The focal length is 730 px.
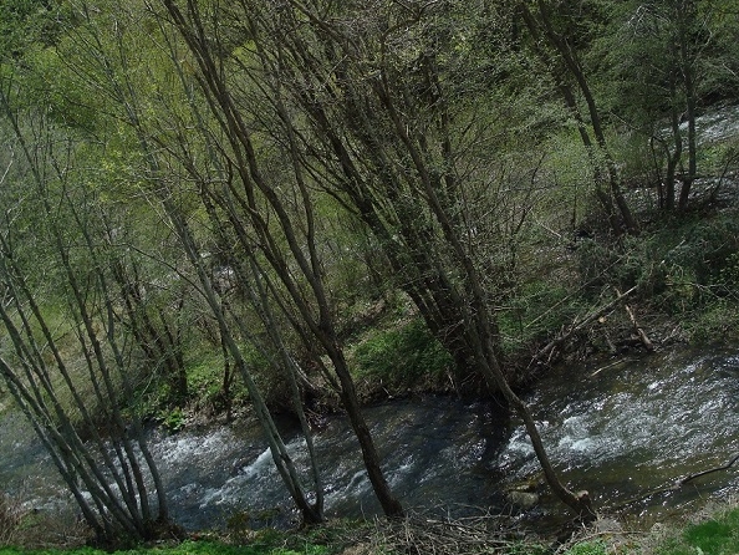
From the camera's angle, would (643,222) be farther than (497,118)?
Yes

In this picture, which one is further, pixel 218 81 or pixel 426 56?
pixel 426 56

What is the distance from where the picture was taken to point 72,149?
1044 centimetres

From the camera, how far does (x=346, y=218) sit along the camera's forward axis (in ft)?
48.3

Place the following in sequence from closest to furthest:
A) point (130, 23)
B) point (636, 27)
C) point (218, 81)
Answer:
point (218, 81) < point (130, 23) < point (636, 27)

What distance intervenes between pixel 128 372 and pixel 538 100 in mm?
8182

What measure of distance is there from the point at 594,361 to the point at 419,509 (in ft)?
14.1

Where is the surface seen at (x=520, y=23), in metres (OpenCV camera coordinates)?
(3.20, -5.38, 15.43)

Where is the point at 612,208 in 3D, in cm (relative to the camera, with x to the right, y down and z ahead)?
(473, -134, 1413)

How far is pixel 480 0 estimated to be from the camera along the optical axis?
410 inches

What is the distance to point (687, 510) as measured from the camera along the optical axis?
24.0 feet

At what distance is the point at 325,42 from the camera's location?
10.1 meters

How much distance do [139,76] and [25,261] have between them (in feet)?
9.99

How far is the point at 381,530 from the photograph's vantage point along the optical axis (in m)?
8.26

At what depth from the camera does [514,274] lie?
38.7ft

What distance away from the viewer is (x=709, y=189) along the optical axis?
556 inches

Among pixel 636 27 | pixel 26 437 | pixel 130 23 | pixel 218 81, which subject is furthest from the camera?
pixel 26 437

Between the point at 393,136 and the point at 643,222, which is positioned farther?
the point at 643,222

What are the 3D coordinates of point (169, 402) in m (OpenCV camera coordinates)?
(-4.58, 2.87, 16.61)

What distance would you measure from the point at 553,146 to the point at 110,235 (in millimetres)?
7426

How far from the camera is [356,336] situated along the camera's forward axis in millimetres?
15563

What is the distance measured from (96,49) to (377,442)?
7.27m

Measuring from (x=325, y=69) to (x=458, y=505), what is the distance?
6.09 metres
